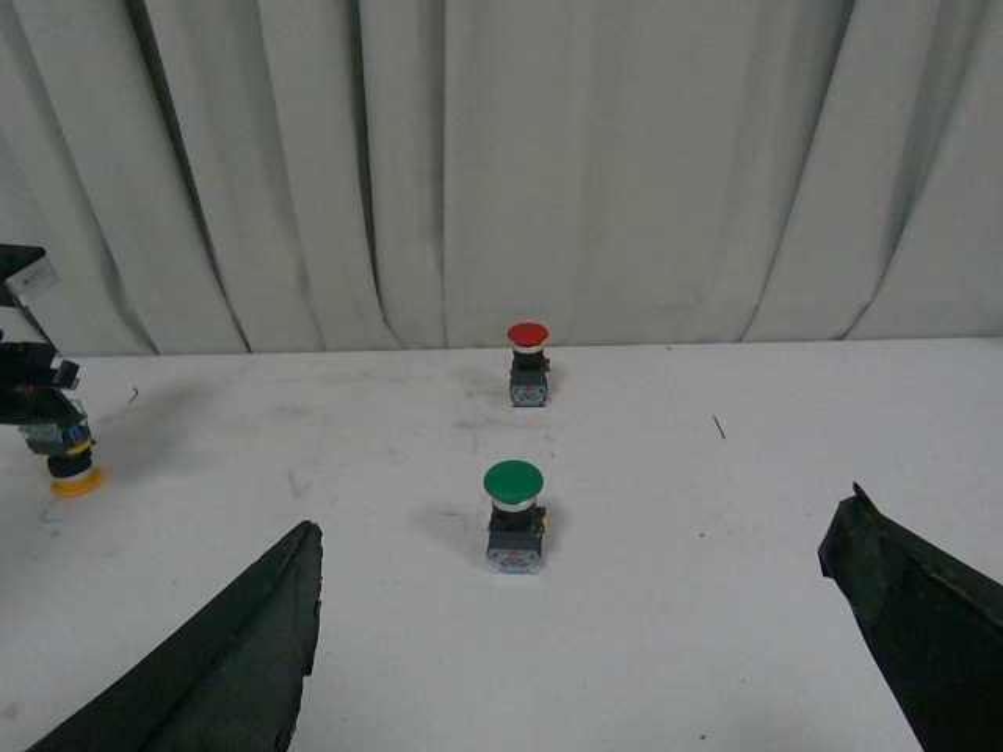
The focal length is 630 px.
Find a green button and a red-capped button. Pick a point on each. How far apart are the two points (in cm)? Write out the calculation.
Green button: pixel (513, 481), depth ≈ 39.4 cm
Red-capped button: pixel (527, 336), depth ≈ 57.4 cm
Offset in the image plane ≈ 10.7 cm
Depth offset = 57.4 - 39.4 = 18.0 cm
Distance = √(offset in the image plane² + depth offset²) = √(10.7² + 18.0²) = 20.9 cm
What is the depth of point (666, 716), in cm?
33.6
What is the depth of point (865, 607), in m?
0.092
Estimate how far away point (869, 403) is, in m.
0.589
